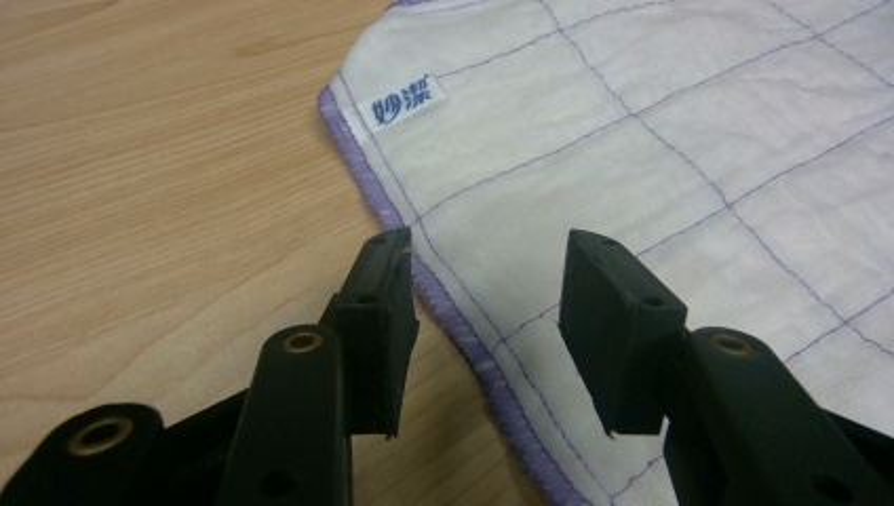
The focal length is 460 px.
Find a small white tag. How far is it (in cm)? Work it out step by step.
Position in the image: (393, 108)
Opposite edges: (363, 119), (438, 87)
Size in pixels = √((438 − 363)² + (119 − 87)²) = 82 px
True size ≈ 3.1 cm
Depth = focal length × true size / size in pixels = 460 × 3.1 / 82 = 17.4 cm
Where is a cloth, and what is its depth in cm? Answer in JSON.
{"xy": [671, 125], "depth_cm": 16.0}
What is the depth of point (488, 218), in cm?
14.2
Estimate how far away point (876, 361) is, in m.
0.123
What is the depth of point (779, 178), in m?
0.151
